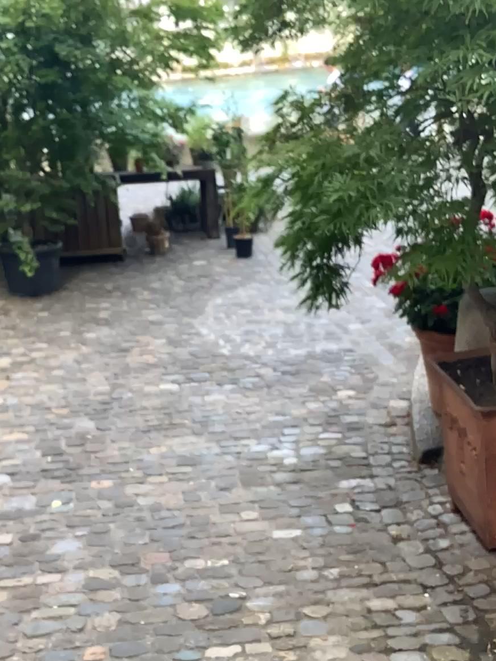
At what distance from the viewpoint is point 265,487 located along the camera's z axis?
382 cm

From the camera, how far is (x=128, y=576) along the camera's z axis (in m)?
3.12

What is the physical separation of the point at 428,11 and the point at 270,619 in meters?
1.82

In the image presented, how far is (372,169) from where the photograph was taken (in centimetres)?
252

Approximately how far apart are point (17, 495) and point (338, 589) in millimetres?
1476

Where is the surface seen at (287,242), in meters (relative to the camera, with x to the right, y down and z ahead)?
(0.11, -0.25, 2.64)

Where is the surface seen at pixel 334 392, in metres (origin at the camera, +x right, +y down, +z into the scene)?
(0.46, 0.33, 4.91)

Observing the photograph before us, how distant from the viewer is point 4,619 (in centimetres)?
286

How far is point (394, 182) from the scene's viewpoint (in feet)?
8.19

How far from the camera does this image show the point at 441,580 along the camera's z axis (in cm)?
303

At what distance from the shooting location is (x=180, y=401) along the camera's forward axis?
4880mm

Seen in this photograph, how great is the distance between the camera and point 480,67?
2.29 metres

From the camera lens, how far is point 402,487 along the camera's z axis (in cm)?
378

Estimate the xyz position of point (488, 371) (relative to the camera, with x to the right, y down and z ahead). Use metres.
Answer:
(0.82, 0.14, 3.17)
